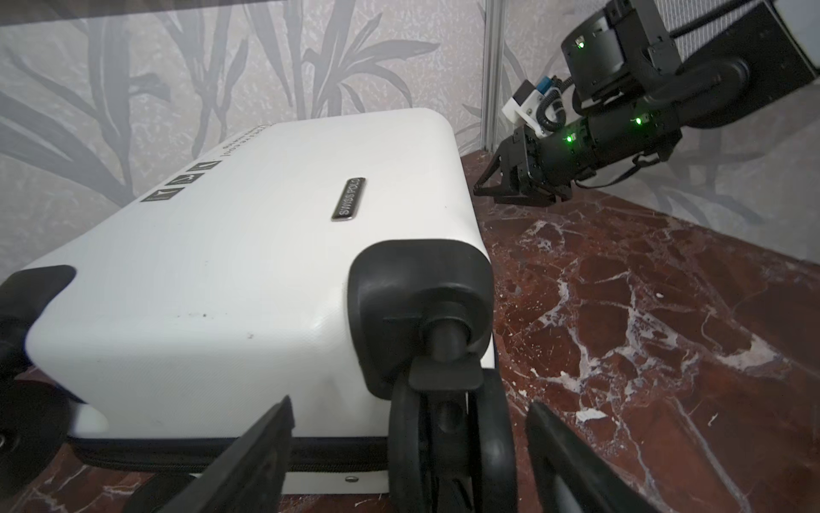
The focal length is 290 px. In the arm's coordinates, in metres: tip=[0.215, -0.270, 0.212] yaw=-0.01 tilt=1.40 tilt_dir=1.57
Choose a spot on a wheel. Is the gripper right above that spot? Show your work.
Wheel: pixel (408, 471)
Going straight down, the gripper lands at: (409, 439)
Gap right in the picture ≈ 0.000 m
Gap up in the picture ≈ -0.007 m
Picture right, in the arm's axes = (cos(yaw), sin(yaw)) = (cos(-0.01), sin(-0.01)) = (1.000, -0.010)
Picture up, in the arm's axes = (-sin(yaw), cos(yaw)) = (0.010, 1.000)
Move = gap right × picture right + gap up × picture up = 0.000 × (1.000, -0.010) + (-0.007) × (0.010, 1.000) = (0.000, -0.007) m
New position = tip + move = (0.215, -0.270) + (0.000, -0.007) = (0.215, -0.277) m
Length of the move = √(0.000² + (-0.007)²) = 0.007 m
Lined up (within 0.02 m)? 0.007 < 0.02, so yes
